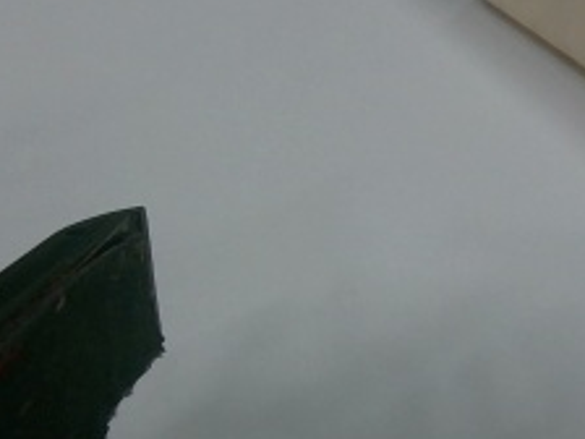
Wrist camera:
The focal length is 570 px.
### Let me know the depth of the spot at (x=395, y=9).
318 mm

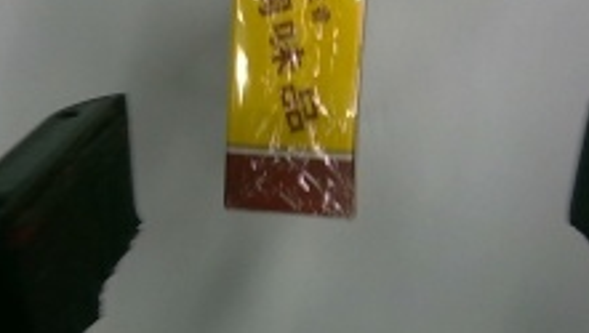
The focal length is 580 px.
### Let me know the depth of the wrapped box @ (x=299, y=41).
96 mm

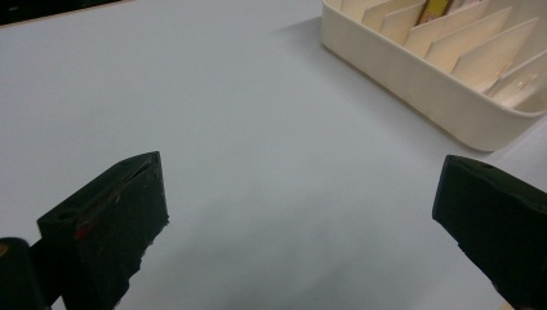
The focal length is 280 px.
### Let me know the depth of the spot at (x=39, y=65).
294 mm

